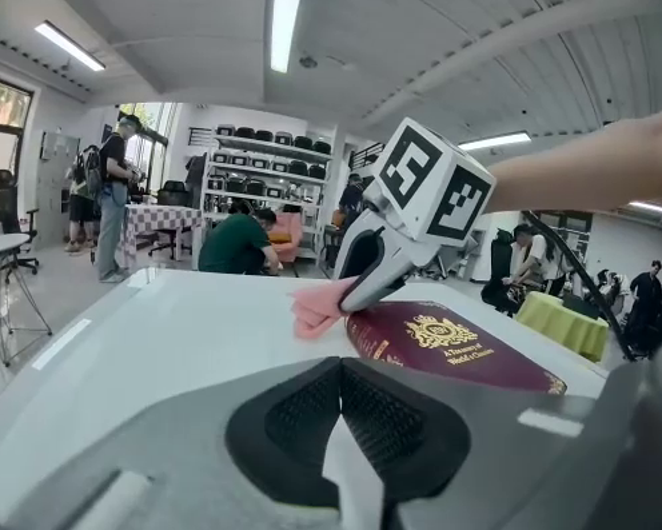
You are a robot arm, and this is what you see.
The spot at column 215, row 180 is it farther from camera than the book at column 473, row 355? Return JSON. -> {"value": true}
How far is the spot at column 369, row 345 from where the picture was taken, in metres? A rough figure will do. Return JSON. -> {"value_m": 0.21}
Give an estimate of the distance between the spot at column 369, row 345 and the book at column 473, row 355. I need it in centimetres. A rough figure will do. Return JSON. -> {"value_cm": 11}
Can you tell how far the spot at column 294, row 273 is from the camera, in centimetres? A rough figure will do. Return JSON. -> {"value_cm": 289}
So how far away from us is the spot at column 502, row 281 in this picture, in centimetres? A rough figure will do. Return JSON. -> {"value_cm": 188}
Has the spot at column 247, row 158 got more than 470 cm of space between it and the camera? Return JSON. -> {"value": false}
